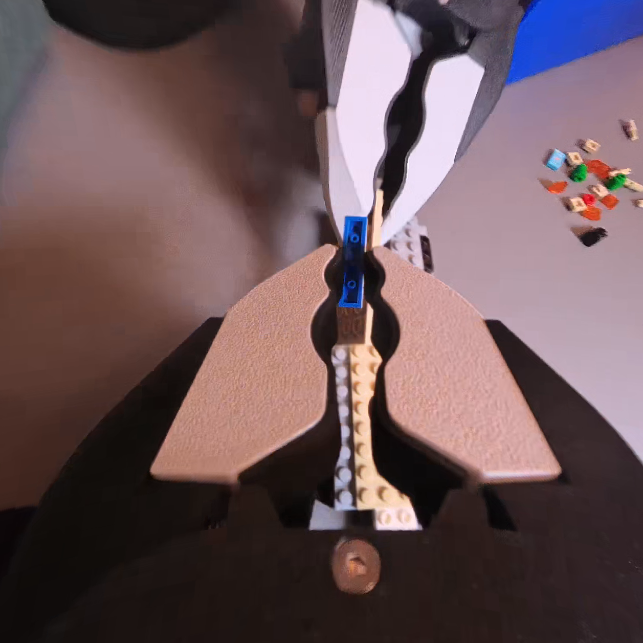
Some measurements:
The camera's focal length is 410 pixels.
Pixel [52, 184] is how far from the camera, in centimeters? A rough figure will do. 22 cm
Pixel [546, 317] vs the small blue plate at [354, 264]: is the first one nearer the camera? No
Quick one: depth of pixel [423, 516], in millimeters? 167 mm
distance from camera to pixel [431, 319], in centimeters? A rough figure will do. 9 cm
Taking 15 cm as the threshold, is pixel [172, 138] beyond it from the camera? Yes
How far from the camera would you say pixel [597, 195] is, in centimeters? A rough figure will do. 25 cm
